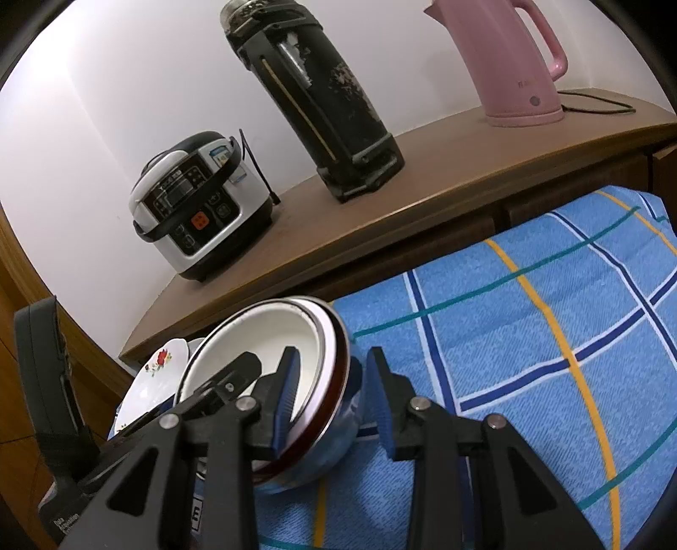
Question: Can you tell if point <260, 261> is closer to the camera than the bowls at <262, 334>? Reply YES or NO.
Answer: NO

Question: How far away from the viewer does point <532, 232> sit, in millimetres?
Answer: Close to 167 mm.

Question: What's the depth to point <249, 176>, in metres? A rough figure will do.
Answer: Looks like 0.36 m.

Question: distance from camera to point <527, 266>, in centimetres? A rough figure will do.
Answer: Depth: 15 cm.

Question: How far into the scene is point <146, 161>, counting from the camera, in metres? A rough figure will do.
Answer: 0.54 m from the camera.

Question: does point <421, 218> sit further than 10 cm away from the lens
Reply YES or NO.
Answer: YES

